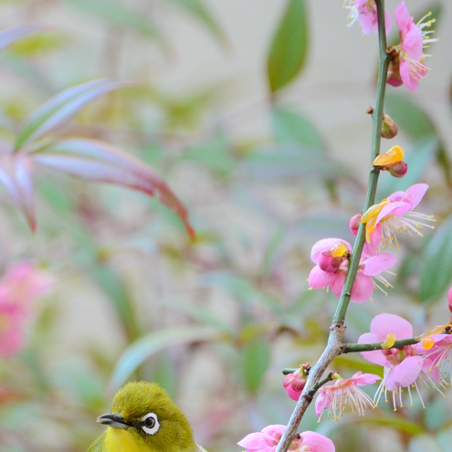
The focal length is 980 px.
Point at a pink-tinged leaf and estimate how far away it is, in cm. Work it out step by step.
Position in the image: (111, 170)
Opposite edges: (50, 147), (186, 209)
Apparent span = sqrt((186 - 50)^2 + (209 - 147)^2) = 149 px
Actual span ≈ 5.5 cm
Depth = focal length * actual span / apparent span = 980 * 5.5 / 149 = 36.2 cm
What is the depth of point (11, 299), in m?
0.222
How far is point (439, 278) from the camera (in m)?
0.450
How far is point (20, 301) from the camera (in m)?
0.223
